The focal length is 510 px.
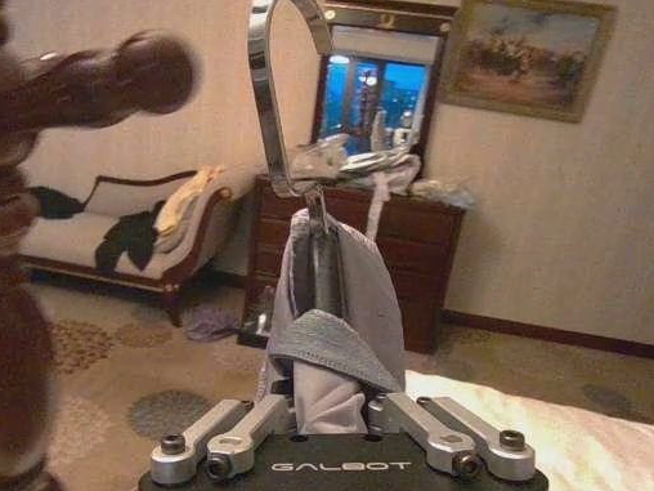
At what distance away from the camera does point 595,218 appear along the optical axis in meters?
3.281

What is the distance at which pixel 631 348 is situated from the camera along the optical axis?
11.430 ft

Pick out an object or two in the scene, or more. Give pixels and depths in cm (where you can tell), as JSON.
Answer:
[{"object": "knobbed peg", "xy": [122, 75], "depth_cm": 18.5}, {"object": "hanger", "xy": [263, 84]}]

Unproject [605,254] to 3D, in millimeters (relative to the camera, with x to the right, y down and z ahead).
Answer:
(1779, 61, 3334)

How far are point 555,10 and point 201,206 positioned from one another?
226.3 centimetres

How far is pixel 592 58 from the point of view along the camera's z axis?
3032 mm

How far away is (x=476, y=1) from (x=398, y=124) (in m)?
0.787

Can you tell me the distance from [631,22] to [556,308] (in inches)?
68.49

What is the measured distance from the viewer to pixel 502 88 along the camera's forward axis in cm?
311.6

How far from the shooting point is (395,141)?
3.217 meters

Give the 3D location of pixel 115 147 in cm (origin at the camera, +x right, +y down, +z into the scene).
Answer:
(-146.3, -67.5, 344.9)

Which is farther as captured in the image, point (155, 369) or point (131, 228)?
point (131, 228)

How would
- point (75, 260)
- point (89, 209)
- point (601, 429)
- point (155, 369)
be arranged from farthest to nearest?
point (89, 209) → point (75, 260) → point (155, 369) → point (601, 429)

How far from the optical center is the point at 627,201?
3237mm

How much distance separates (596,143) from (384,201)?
139.0cm

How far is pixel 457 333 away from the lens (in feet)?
11.299

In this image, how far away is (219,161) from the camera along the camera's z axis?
3406 millimetres
